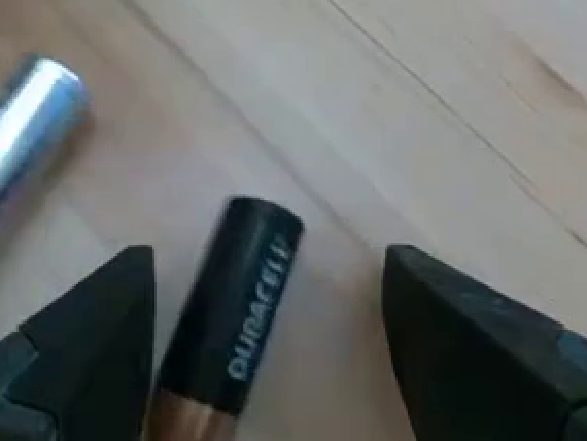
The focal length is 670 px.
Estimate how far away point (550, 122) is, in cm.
12.3
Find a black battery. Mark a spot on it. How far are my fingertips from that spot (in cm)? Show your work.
Where the fingertips would meet: at (266, 276), depth ~ 10.9 cm
Black battery: at (225, 334), depth ~ 10.1 cm
Ahead = object depth - fingertip depth = 10.1 - 10.9 = -0.8 cm
Right of the fingertips ~ -0.7 cm
Down from the fingertips ~ 0.8 cm
Total distance = sqrt(ahead**2 + right**2 + down**2) = sqrt((-0.8)**2 + (-0.7)**2 + 0.8**2) = 1.3 cm
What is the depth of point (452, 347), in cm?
7.9
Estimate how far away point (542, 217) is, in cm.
11.7
